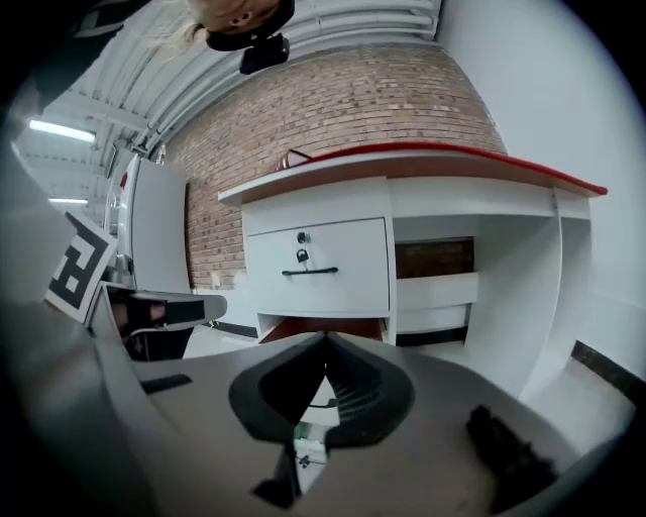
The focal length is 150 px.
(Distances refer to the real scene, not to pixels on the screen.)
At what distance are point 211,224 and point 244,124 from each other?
0.91 m

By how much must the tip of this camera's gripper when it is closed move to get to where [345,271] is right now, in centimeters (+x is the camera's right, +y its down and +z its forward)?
(4.2, -2.9, 17.5)

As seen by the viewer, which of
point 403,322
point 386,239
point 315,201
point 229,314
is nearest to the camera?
point 386,239

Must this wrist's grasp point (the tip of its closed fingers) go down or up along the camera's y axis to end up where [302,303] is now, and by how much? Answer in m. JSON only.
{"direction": "down", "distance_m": 0.041}

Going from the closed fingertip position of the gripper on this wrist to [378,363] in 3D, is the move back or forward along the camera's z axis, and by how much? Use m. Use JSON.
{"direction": "back", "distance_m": 0.046}

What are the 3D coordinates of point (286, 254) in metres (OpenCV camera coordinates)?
(-0.084, -0.007, 0.308)

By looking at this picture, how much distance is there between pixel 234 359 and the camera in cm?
5.5

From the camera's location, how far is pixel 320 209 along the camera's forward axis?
0.28 metres

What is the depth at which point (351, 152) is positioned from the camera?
203 mm

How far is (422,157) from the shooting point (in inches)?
7.16

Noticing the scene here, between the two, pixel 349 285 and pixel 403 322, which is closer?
pixel 349 285

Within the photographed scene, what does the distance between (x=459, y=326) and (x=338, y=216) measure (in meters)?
0.97

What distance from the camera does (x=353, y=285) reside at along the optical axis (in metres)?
0.28

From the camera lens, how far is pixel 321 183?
0.27 m

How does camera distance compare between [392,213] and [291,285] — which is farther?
[291,285]

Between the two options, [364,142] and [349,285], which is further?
[364,142]

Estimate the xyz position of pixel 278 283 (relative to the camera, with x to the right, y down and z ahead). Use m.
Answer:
(-0.105, 0.054, 0.318)

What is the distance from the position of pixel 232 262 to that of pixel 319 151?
99.0 cm

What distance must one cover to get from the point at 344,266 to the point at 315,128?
1039 mm

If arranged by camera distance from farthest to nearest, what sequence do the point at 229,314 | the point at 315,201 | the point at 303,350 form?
the point at 229,314
the point at 315,201
the point at 303,350

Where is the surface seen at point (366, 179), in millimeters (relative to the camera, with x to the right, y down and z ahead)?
(74, -146, 259)

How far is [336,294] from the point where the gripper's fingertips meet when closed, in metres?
0.18

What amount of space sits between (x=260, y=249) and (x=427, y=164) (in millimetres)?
362

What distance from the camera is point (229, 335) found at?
40.34 inches

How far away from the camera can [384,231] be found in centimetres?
25.9

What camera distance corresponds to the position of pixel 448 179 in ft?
0.76

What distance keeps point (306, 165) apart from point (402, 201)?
0.600 feet
